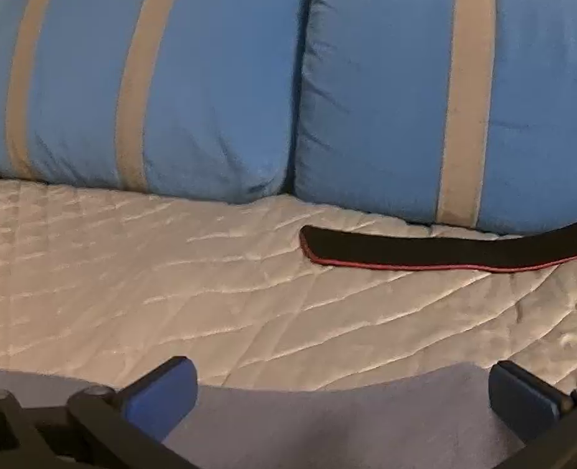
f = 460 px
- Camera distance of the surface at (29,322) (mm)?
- The surface at (29,322) is at a depth of 346 millimetres.
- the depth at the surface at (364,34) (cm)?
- Relative to the camera, the surface at (364,34) sits at a depth of 48.0 centimetres.
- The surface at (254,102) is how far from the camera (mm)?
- Looking through the camera, the surface at (254,102) is about 532 millimetres away.
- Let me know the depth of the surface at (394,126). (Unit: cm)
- The camera sees the surface at (394,126) at a depth of 48.0 centimetres.
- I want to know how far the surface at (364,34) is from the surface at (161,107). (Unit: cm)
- A straight line from the surface at (364,34) to the surface at (161,107) would be 25.8 centimetres long.
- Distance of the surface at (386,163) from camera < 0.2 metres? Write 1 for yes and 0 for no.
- 0
